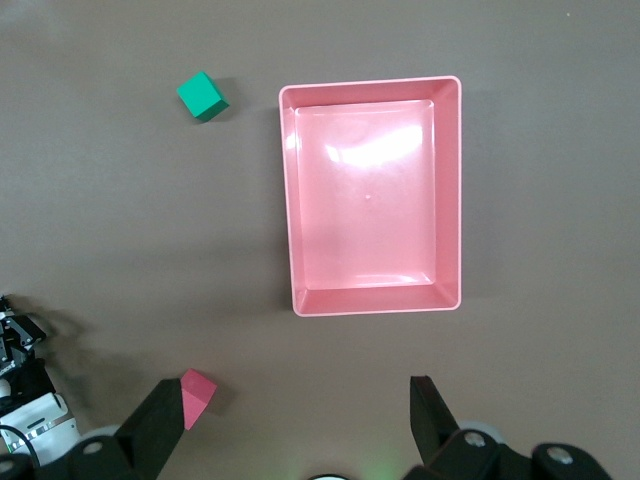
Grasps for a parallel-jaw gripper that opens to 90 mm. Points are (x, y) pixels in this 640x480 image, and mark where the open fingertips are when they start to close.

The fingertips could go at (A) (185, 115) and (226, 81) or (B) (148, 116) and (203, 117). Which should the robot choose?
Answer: A

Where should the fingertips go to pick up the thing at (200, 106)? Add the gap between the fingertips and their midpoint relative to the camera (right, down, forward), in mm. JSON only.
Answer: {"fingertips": [[187, 111], [224, 84]], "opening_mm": 72, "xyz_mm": [-179, -221, 594]}

